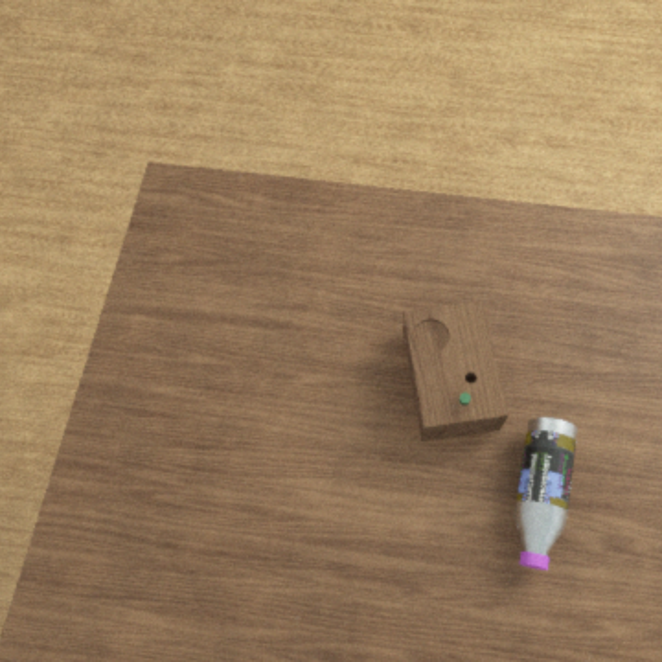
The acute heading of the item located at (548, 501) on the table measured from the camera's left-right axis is 76 degrees.
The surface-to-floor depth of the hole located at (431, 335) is 0.2in.
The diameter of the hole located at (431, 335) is 1.7in.
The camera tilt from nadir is 23 degrees.
